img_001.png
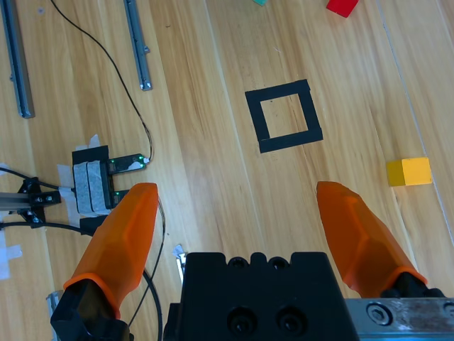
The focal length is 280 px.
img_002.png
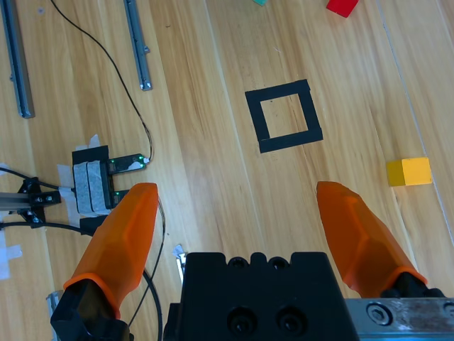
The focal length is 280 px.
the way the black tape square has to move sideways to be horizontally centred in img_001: left.
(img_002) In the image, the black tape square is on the right.
